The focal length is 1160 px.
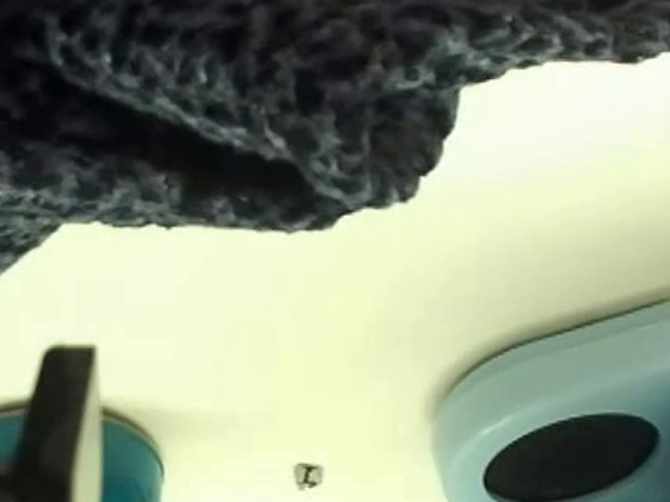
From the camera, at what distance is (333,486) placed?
2.131 feet

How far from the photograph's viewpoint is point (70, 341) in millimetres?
511

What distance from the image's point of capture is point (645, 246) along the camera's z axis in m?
0.528

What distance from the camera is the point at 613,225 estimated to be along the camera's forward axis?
0.515 m

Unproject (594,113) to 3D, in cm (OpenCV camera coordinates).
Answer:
(9.8, -5.3, 46.2)

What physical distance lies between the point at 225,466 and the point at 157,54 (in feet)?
1.222

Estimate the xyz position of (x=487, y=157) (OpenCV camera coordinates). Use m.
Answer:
(0.059, -0.037, 0.469)

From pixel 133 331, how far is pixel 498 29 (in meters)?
0.280

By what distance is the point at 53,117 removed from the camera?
0.970 feet

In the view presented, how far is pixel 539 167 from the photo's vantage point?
47.8 centimetres

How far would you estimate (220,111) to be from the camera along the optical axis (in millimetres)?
282

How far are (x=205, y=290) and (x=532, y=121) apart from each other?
0.153m

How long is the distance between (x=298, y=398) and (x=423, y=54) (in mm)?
322

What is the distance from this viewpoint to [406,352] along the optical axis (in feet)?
1.834

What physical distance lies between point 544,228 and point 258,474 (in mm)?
217

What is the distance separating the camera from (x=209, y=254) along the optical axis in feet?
1.582

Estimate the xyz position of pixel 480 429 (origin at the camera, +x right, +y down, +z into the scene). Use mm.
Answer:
(65, 81, 542)
